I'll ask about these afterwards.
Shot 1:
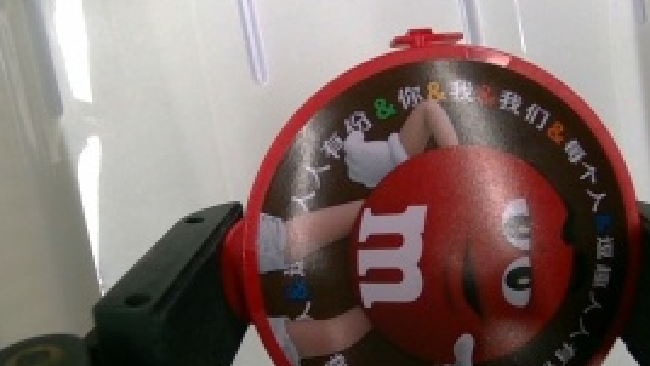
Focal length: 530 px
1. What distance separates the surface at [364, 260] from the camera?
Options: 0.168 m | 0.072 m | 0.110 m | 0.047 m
0.072 m
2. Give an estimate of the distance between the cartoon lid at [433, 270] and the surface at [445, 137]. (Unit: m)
0.018 m
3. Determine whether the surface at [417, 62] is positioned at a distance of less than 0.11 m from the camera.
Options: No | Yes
Yes
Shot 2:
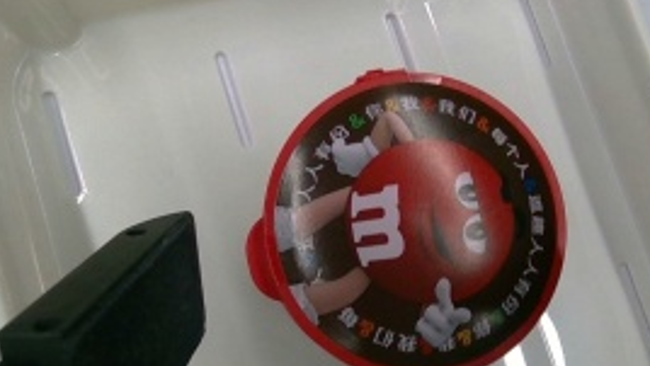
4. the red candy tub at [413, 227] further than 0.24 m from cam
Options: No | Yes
No
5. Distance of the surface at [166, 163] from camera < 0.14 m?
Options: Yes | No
No
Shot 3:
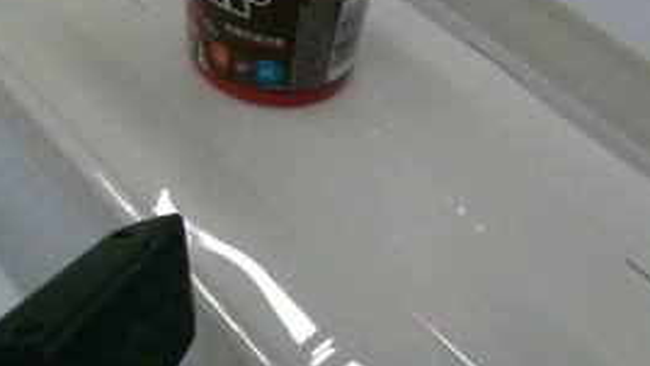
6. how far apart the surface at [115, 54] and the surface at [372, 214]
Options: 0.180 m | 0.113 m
0.113 m
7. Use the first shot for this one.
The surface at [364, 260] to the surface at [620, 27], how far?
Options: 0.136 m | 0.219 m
0.136 m
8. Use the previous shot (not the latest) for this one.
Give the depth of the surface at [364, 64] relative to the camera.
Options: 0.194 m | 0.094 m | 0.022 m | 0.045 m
0.194 m
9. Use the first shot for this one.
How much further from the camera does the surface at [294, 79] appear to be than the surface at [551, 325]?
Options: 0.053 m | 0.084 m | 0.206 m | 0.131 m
0.084 m
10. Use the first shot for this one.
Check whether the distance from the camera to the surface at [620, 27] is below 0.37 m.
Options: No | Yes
Yes
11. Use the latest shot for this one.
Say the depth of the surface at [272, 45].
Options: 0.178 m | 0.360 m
0.178 m
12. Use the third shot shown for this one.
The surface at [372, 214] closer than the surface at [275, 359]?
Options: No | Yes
No
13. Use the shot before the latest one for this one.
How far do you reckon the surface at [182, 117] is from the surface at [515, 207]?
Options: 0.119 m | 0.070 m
0.119 m
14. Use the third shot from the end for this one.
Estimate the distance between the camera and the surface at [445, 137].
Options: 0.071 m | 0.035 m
0.071 m
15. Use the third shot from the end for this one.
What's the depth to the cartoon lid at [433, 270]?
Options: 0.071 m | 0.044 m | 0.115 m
0.071 m
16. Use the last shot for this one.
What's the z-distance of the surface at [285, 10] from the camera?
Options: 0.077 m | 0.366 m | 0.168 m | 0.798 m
0.168 m
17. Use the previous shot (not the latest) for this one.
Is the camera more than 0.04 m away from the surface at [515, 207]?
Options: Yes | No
Yes
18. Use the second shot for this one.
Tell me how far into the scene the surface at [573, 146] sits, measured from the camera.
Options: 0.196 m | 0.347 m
0.196 m
